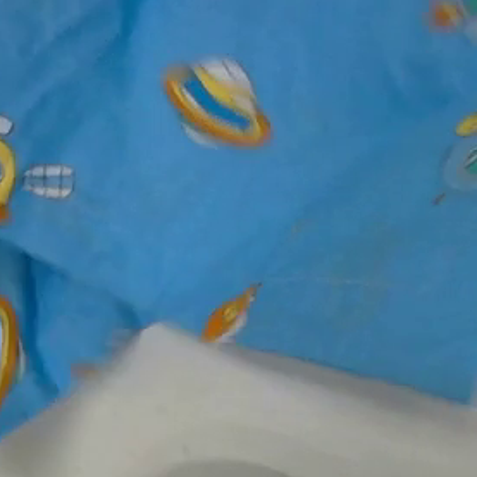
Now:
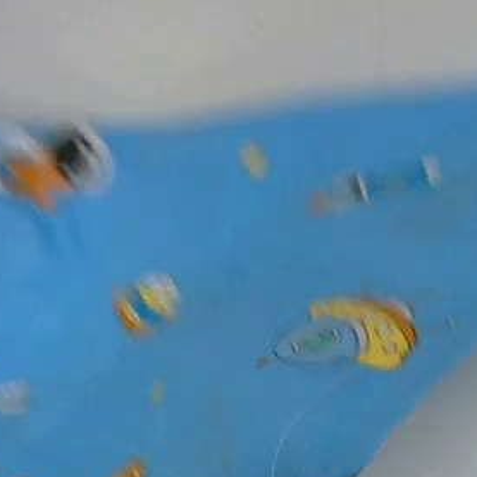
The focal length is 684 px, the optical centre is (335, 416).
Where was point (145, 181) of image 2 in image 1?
out of view
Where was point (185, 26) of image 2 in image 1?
out of view
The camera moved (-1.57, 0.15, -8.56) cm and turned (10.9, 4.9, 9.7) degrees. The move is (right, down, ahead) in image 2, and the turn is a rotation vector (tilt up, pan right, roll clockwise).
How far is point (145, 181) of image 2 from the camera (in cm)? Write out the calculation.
In image 1: out of view, so can't triangulate
Depth by eye ≈ 39.3 cm
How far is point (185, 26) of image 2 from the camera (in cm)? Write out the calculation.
In image 1: out of view, so can't triangulate
Depth by eye ≈ 41.6 cm
